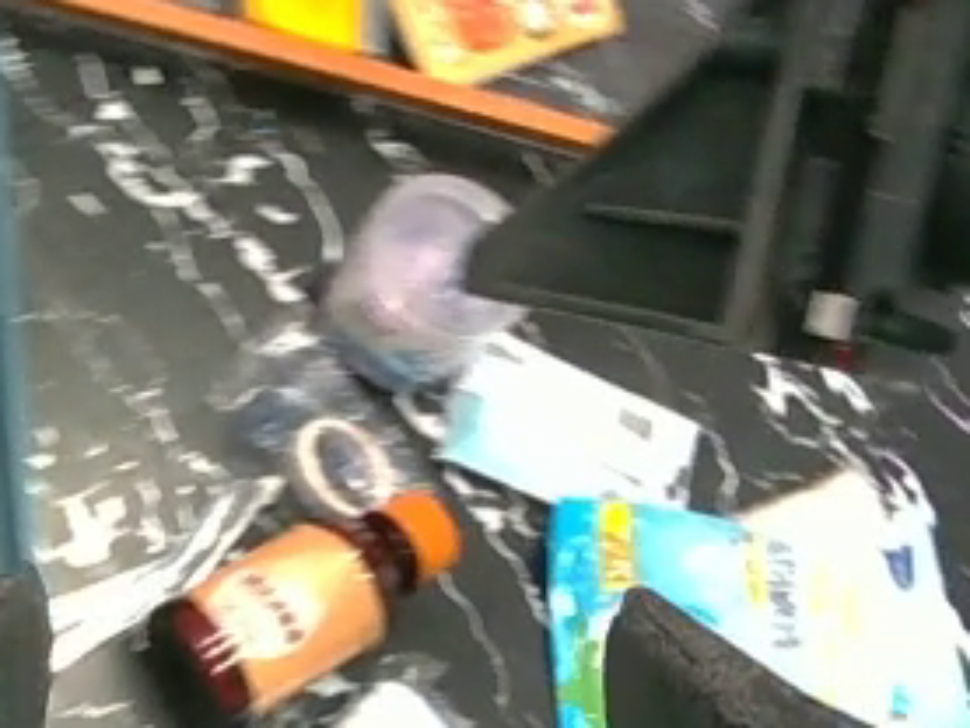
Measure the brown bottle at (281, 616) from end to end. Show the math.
Actual span ≈ 10.3 cm
Edges: (170, 686), (449, 511)
Span in pixels = √((449 − 170)² + (686 − 511)²) = 329 px
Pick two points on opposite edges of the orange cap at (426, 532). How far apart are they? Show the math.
Actual span ≈ 2.6 cm
Edges: (407, 494), (445, 569)
Span in pixels = √((445 − 407)² + (569 − 494)²) = 84 px
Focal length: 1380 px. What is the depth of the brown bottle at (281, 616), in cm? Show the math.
Depth = focal length × actual span ÷ span in pixels = 1380 × 10.3 ÷ 329 = 43.2 cm
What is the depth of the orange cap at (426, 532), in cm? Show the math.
Depth = focal length × actual span ÷ span in pixels = 1380 × 2.6 ÷ 84 = 42.7 cm
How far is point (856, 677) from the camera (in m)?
0.480
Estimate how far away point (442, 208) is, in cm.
46.4
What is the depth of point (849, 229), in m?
0.299
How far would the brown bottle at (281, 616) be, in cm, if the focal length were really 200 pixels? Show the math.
Depth = focal length × actual span ÷ span in pixels = 200 × 10.3 ÷ 329 = 6.3 cm
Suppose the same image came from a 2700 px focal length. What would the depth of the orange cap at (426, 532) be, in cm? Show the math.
Depth = focal length × actual span ÷ span in pixels = 2700 × 2.6 ÷ 84 = 83.6 cm
